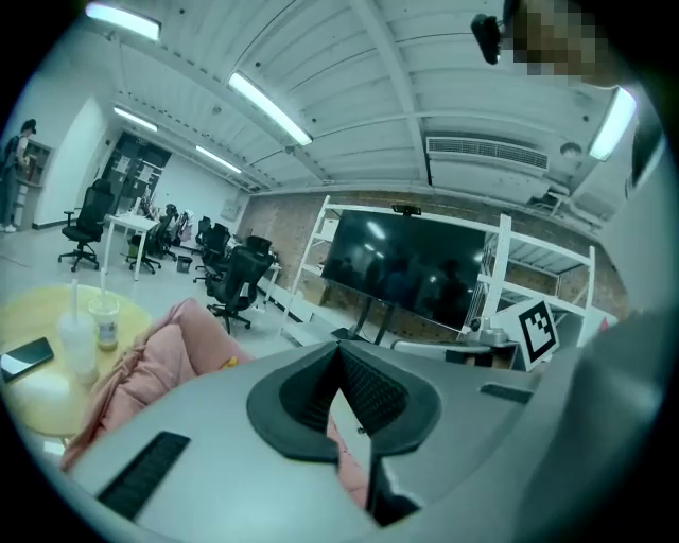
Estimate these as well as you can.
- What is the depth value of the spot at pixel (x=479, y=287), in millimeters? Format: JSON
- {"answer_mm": 1366}
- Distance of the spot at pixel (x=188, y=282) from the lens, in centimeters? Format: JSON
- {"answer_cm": 212.9}
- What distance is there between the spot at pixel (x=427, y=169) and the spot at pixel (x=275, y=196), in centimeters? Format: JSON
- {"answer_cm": 372.6}
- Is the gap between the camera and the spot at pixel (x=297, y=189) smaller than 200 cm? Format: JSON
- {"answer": false}
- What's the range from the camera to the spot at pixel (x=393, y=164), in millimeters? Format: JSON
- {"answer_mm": 2090}
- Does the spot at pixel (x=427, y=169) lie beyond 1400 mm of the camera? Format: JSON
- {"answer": true}
